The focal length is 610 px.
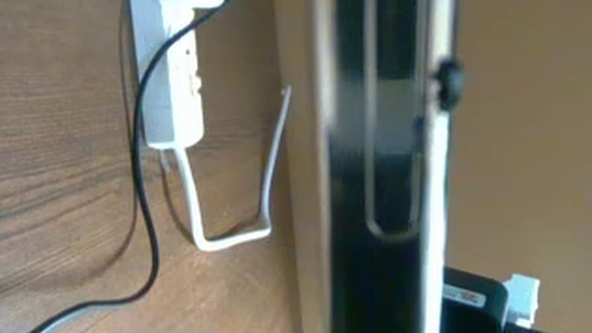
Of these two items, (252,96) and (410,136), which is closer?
(410,136)

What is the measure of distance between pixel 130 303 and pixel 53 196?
111 millimetres

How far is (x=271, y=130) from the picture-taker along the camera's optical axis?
79.8 cm

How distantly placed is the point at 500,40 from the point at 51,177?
23.51 inches

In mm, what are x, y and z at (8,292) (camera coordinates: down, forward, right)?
(63, 328, -141)

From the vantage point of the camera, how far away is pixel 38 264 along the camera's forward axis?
0.351m

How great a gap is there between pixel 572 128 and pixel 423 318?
2.591 feet

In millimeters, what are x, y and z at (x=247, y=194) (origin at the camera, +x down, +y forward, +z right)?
(31, 696, -51)

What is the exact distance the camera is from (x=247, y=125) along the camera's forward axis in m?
0.706

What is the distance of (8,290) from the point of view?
32.8cm

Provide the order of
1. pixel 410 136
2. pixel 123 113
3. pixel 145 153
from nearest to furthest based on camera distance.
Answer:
pixel 410 136, pixel 123 113, pixel 145 153

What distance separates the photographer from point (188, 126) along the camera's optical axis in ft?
1.600

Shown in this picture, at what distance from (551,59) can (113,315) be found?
0.610 m

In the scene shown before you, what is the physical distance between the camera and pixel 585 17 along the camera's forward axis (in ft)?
2.424

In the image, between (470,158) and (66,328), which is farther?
(470,158)

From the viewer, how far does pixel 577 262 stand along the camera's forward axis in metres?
0.788

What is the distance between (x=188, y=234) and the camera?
54.2 cm

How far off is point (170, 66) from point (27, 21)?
123 mm

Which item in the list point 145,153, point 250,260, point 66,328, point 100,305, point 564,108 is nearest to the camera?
point 66,328

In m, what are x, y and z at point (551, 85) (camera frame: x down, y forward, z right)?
(-0.107, 0.762, 0.335)

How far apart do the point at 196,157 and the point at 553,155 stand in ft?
1.571

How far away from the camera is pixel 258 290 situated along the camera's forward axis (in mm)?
722

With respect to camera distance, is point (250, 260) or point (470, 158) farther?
point (470, 158)
